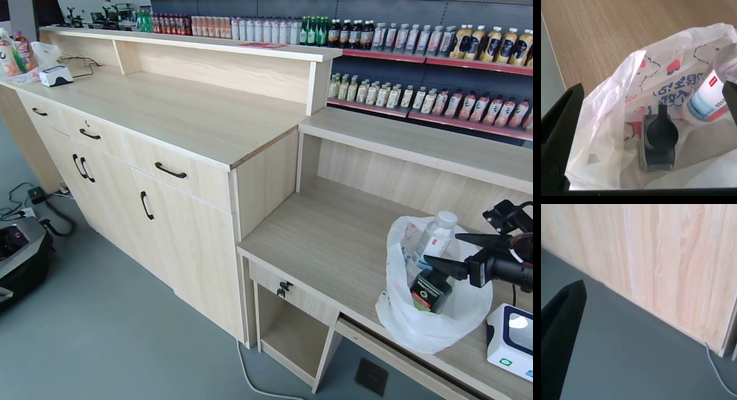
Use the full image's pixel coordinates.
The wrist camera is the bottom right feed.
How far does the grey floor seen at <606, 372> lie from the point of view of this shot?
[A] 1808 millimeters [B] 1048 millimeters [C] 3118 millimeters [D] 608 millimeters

[B]

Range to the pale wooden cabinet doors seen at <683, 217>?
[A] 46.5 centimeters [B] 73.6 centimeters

[B]

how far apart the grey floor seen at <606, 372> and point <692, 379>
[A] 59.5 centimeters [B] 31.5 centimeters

[B]

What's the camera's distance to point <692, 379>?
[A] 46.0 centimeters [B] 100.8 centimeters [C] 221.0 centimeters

[B]

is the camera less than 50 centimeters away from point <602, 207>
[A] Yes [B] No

[B]

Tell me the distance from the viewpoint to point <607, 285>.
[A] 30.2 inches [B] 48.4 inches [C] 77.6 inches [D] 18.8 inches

[B]

